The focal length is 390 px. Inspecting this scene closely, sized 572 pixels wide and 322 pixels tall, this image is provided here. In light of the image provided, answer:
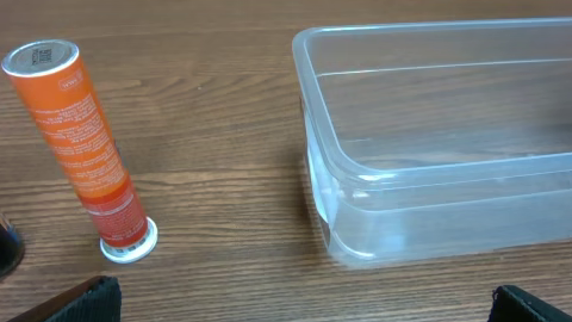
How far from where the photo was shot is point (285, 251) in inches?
9.85

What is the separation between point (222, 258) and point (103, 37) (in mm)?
309

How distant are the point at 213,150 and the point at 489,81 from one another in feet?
0.729

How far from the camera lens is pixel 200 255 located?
0.247m

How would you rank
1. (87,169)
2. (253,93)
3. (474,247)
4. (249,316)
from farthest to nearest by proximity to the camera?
1. (253,93)
2. (474,247)
3. (249,316)
4. (87,169)

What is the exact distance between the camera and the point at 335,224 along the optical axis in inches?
8.62

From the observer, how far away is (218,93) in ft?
1.187

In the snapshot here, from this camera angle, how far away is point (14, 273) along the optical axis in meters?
0.237

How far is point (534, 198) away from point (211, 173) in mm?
213

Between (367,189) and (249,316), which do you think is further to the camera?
(249,316)

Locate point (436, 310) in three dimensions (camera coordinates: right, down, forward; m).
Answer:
(0.089, 0.088, 0.223)

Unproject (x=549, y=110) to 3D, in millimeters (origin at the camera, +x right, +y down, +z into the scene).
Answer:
(228, -44, 322)

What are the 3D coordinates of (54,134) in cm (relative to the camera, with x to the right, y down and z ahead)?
(-9.8, -1.1, 16.8)

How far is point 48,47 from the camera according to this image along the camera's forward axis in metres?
0.160

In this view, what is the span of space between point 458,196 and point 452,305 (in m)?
0.077

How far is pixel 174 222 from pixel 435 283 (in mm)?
173

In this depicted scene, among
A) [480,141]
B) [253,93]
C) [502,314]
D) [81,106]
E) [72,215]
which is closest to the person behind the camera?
[502,314]

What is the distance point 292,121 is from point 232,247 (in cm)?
13.1

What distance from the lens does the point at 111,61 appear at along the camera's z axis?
395mm

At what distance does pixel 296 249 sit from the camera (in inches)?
9.85

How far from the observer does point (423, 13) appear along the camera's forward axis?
19.23 inches

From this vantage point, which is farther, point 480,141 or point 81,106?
point 480,141

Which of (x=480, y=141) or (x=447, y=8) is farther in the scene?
(x=447, y=8)
